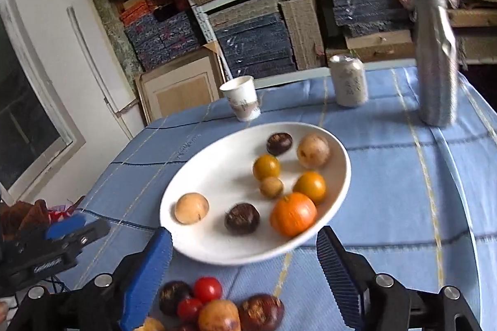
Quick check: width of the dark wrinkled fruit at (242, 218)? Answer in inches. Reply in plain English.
Width-wise, the dark wrinkled fruit at (242, 218) comes in at 1.6 in.
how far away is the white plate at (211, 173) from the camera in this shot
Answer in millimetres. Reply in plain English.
The white plate at (211, 173) is at a depth of 403 mm.
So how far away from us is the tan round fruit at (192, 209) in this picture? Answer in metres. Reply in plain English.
From where the picture was taken, the tan round fruit at (192, 209) is about 0.316 m away.
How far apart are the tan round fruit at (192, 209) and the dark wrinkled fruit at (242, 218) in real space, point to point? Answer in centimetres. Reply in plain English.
Taking depth into account, the tan round fruit at (192, 209) and the dark wrinkled fruit at (242, 218) are 7.6 cm apart.
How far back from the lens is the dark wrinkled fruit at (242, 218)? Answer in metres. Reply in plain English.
The z-distance from the camera to the dark wrinkled fruit at (242, 218) is 0.276 m.
